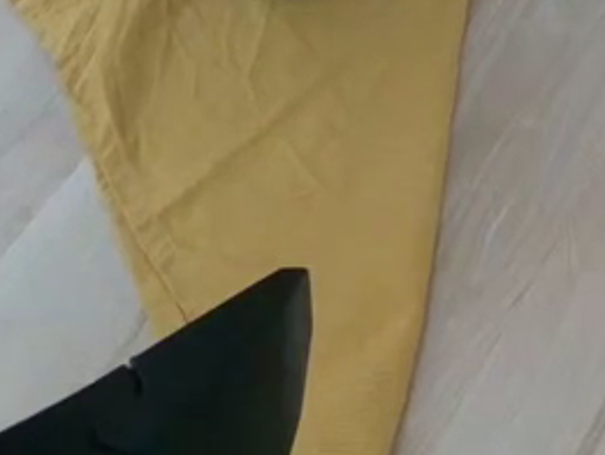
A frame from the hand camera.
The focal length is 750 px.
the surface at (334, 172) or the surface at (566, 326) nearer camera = the surface at (566, 326)
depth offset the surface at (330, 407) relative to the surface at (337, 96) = -7 centimeters
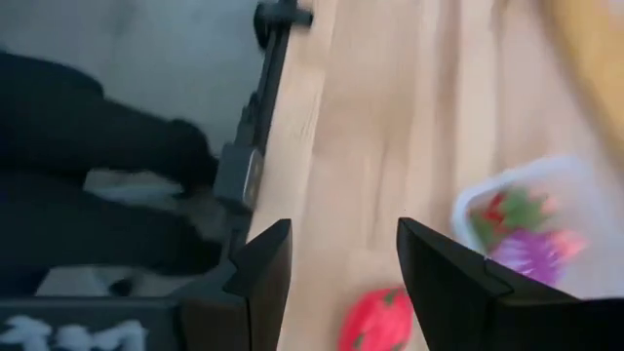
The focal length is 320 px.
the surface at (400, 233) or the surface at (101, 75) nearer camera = the surface at (400, 233)
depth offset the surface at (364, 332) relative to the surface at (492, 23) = -12 centimeters
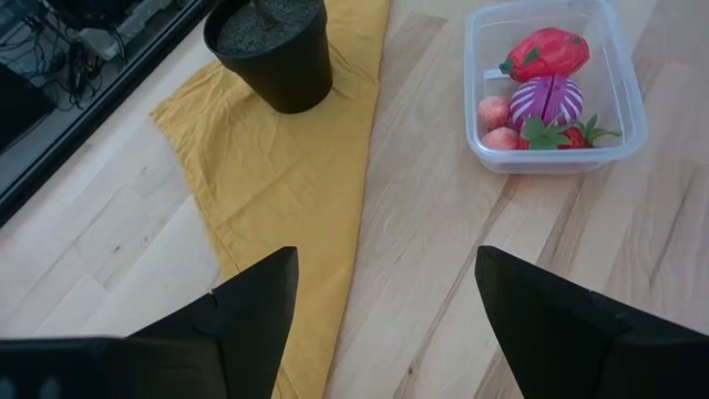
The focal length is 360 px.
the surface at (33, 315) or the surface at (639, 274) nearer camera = the surface at (639, 274)
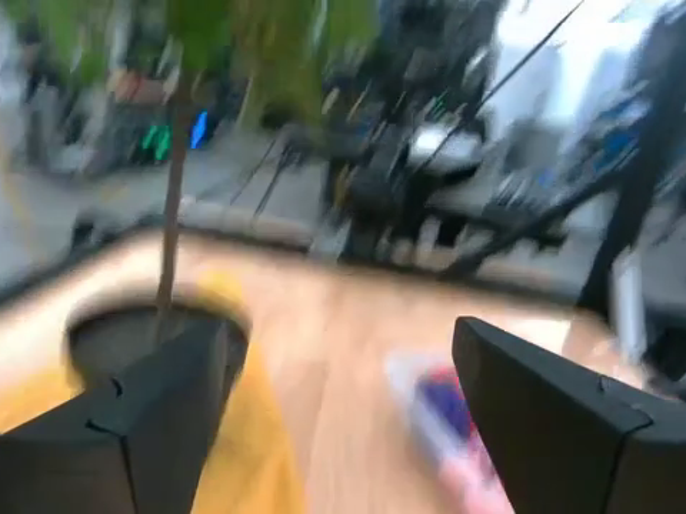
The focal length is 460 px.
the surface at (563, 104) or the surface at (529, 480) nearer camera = the surface at (529, 480)
